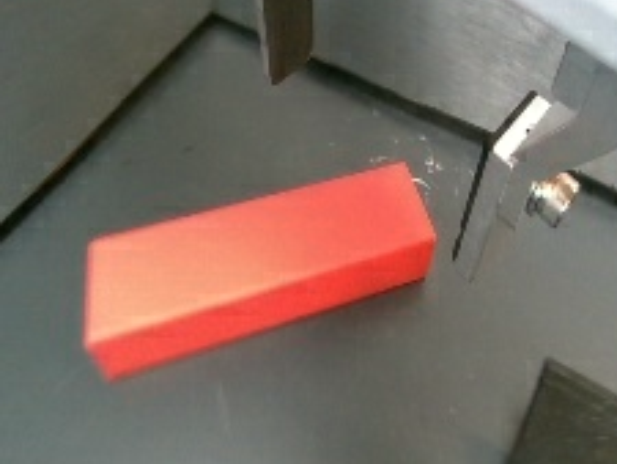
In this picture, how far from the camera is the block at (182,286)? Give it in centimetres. roughly 17.9 centimetres
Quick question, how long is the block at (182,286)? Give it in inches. roughly 5.9 inches
